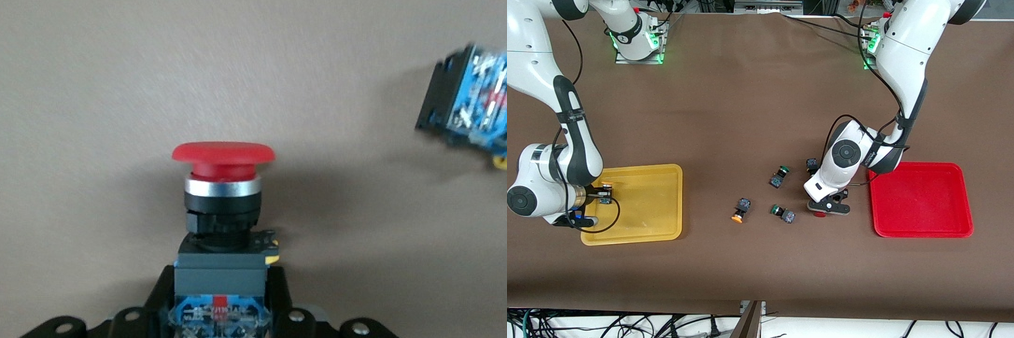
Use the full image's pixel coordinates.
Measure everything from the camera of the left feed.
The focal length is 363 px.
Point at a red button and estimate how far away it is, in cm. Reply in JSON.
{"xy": [223, 157], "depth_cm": 13.3}
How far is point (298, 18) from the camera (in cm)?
16.0
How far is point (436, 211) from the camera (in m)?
0.161
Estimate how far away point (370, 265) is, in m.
0.162
